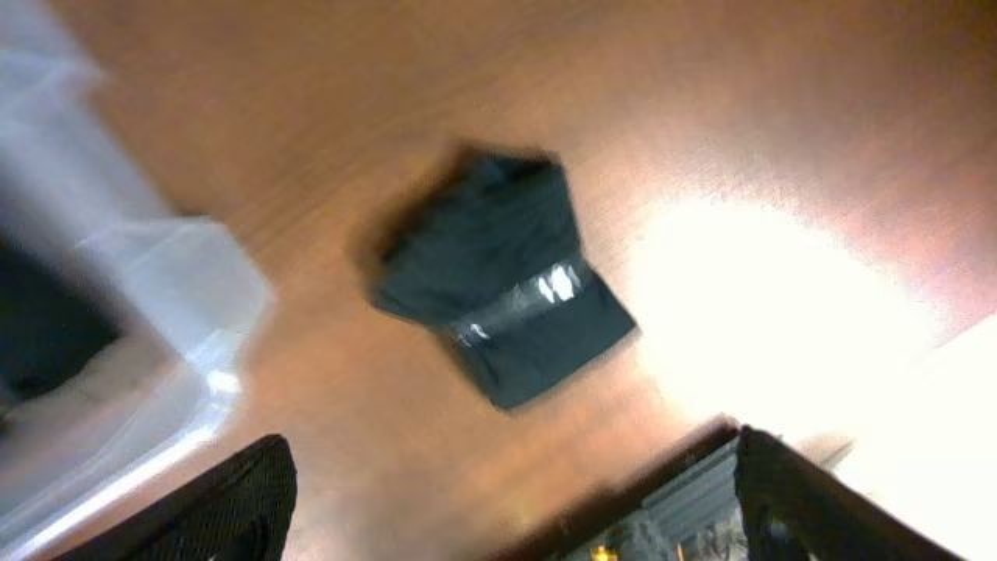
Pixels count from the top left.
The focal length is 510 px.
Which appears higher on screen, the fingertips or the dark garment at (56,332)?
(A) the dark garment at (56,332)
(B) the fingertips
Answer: (A) the dark garment at (56,332)
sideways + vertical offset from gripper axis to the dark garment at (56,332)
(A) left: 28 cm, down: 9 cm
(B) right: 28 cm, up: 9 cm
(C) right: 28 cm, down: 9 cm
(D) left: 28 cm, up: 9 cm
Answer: (A) left: 28 cm, down: 9 cm
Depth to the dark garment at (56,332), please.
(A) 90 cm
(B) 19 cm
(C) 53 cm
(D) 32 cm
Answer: (D) 32 cm
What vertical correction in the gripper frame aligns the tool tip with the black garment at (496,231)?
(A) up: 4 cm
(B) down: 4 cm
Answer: (B) down: 4 cm
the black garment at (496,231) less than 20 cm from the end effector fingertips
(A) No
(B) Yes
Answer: (A) No
